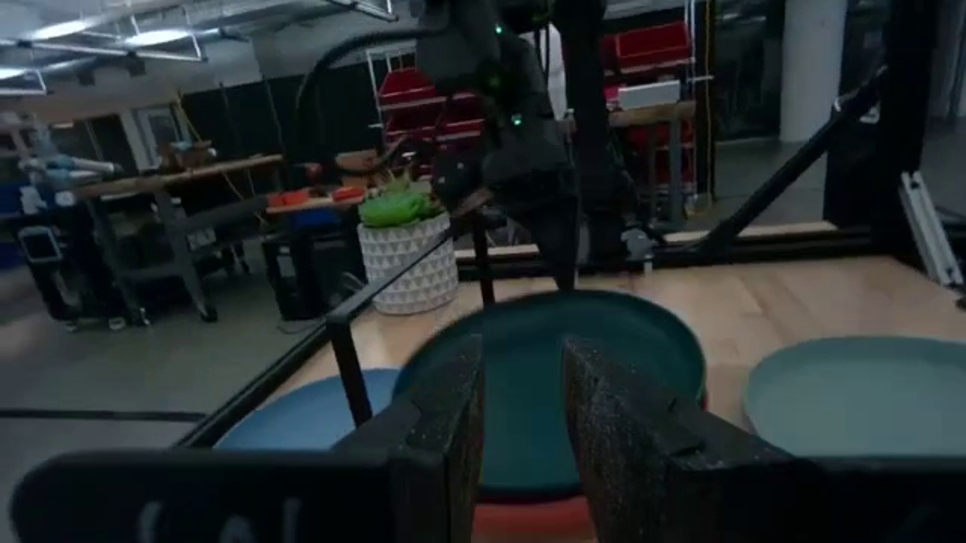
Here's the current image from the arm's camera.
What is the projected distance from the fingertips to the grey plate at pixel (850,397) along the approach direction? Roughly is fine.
180mm.
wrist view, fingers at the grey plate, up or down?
Down.
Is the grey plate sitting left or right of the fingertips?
Right.
